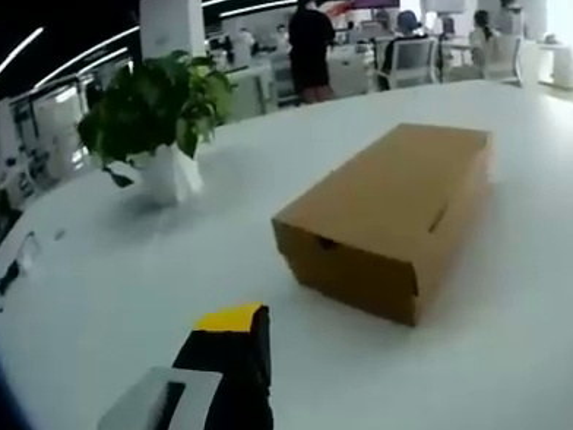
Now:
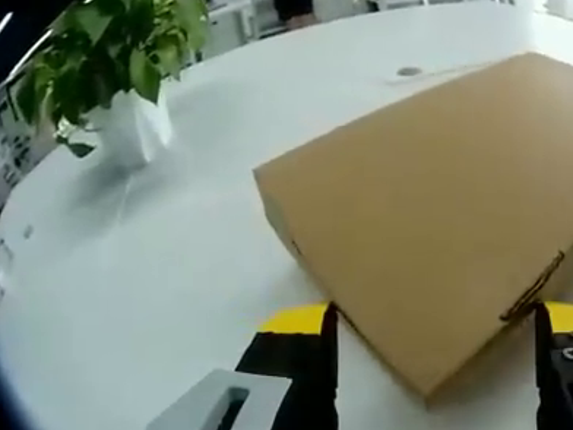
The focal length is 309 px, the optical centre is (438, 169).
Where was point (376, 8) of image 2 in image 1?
[386, 83]
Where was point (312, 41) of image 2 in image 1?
[325, 117]
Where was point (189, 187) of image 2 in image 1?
[216, 223]
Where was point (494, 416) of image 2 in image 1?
[386, 372]
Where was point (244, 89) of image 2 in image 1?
[262, 156]
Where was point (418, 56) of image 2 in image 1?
hidden
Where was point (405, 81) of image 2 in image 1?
hidden
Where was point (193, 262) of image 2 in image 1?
[216, 270]
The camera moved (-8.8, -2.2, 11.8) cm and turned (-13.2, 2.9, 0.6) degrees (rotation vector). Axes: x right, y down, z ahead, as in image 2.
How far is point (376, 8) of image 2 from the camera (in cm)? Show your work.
Match in image 1: (386, 83)
Lens distortion: too large to triangulate
Depth ≈ 247.2 cm
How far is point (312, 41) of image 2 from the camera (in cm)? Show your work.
Match in image 1: (325, 117)
Lens distortion: too large to triangulate
Depth ≈ 70.4 cm
